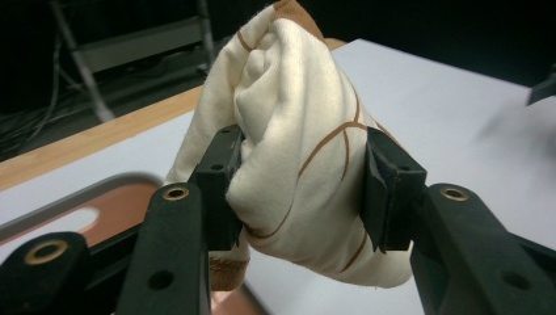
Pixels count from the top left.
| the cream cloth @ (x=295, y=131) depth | 7.8 centimetres |
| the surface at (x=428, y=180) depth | 37.3 centimetres |
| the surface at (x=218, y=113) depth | 10.6 centimetres |
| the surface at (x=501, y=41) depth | 60.8 centimetres |
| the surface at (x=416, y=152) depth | 41.3 centimetres |
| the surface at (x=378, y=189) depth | 8.3 centimetres |
